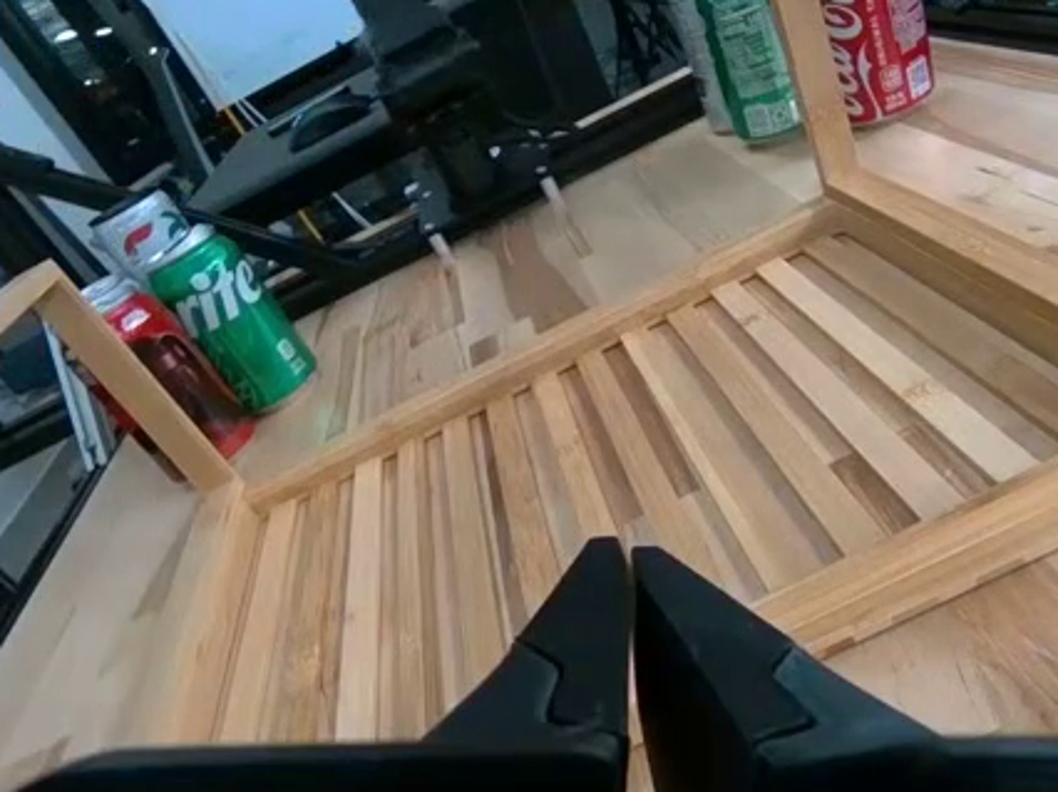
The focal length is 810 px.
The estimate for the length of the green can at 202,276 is 12.1 centimetres.
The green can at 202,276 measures 5.4 centimetres across.
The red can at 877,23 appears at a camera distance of 47.4 centimetres.
